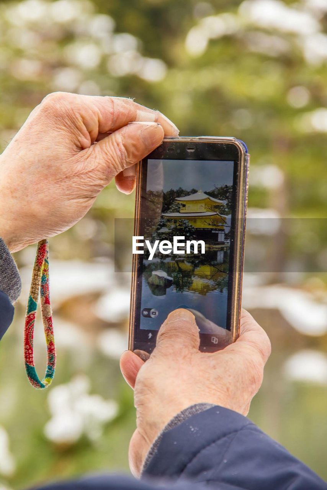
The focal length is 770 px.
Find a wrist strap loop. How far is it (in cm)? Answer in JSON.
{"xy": [46, 319], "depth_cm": 51.1}
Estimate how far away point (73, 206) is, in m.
0.488
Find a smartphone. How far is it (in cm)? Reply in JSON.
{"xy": [188, 222], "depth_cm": 49.8}
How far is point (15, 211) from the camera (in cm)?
47.3
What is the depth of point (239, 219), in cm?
48.8
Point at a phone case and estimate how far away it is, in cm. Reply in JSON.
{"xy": [237, 234], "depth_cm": 49.0}
